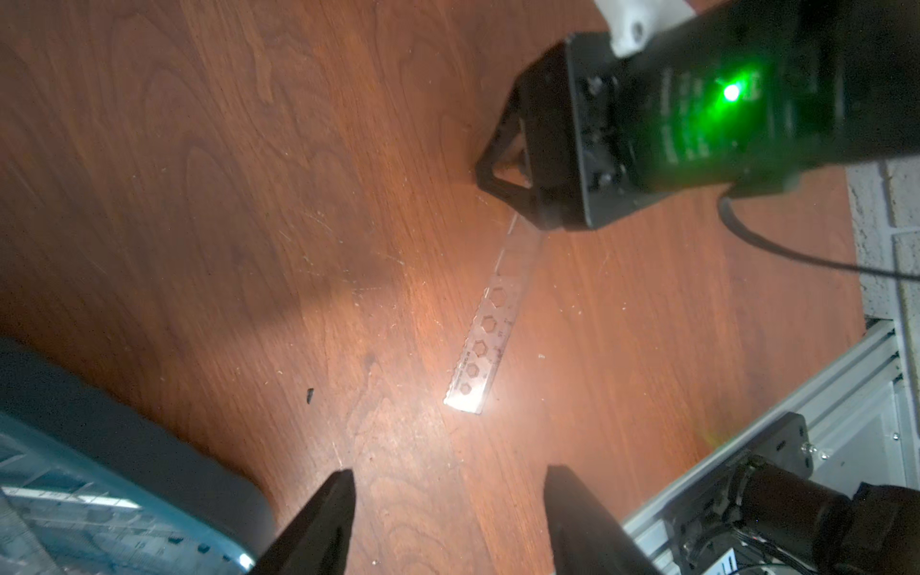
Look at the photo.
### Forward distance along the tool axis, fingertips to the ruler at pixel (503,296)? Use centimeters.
Roughly 14.6 cm

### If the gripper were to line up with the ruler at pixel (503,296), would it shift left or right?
Right

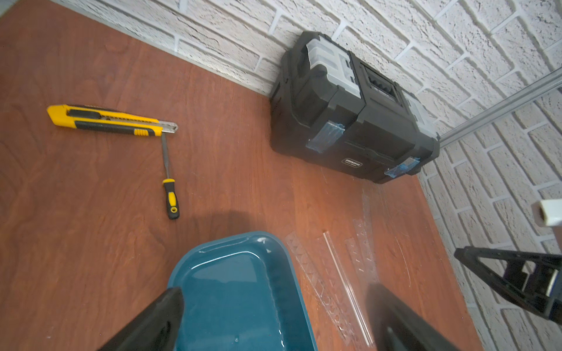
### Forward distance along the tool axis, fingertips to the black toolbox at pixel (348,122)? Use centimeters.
Roughly 31.6 cm

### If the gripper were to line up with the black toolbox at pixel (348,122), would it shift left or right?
Right

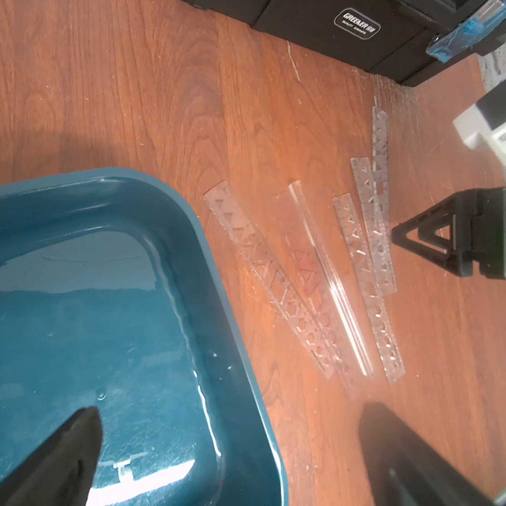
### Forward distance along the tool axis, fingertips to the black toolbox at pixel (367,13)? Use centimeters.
Roughly 31.4 cm

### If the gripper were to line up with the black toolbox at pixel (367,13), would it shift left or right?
Right

